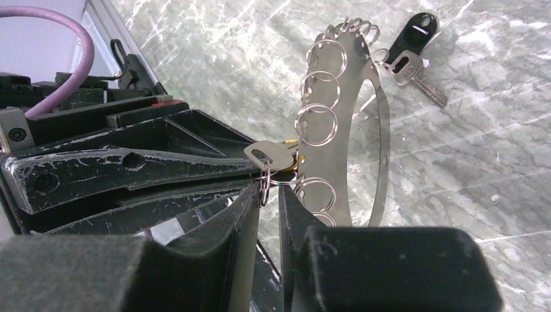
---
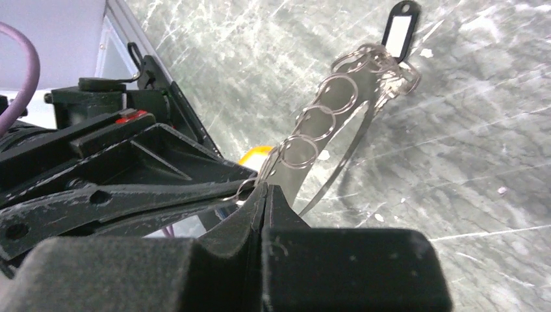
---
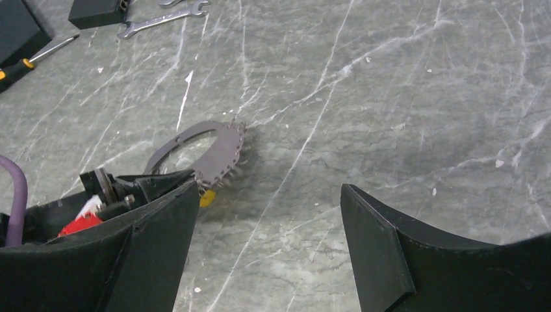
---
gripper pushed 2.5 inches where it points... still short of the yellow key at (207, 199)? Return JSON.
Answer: {"result": true}
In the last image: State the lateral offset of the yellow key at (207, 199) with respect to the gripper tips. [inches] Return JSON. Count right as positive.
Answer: {"right_in": -3.4}
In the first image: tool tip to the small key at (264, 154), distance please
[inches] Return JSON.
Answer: {"result_in": 0.8}
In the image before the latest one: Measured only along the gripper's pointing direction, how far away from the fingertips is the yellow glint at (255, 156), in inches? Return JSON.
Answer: {"result_in": 1.7}
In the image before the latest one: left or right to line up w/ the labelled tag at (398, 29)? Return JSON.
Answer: {"result": "right"}
